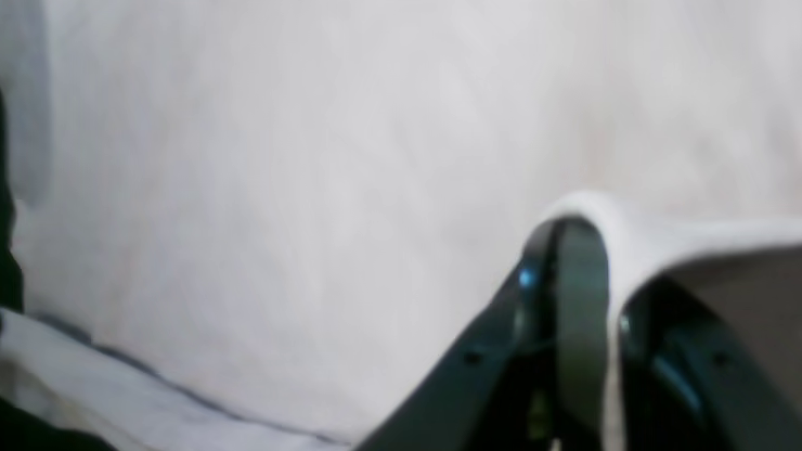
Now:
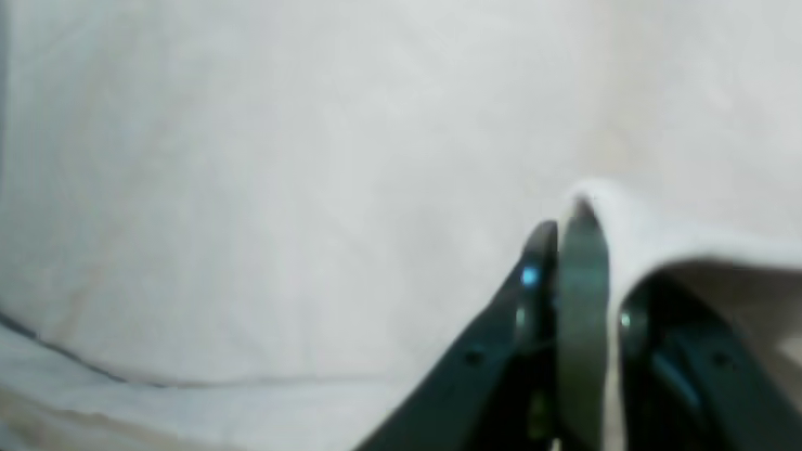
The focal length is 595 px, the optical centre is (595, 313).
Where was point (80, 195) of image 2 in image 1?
[120, 159]
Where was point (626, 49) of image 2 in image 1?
out of view
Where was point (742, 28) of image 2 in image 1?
out of view
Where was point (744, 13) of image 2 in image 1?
out of view
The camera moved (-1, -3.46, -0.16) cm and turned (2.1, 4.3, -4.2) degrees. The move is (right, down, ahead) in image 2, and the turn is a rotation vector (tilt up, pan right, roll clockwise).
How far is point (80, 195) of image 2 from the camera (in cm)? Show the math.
Match in image 1: (120, 159)
Lens distortion: small
Corrected for the turn = (120, 159) rotated by (-2.1, -4.3, 4.2) degrees = (60, 135)
Parallax in y = 135 - 195 = -60 px
Pixels from centre = 135 - 313 = -178 px
Depth = (focal length * move down - pixels from centre * move ahead) / parallax = (595 * (-3.46) - (-178) * (-0.16)) / (-60) = (-2058.7 - 28.48) / (-60) = -2087.18 / (-60) = 34.8 cm
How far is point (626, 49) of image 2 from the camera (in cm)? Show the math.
Match in image 1: out of view, so can't triangulate
Estimated depth ~ 19.3 cm
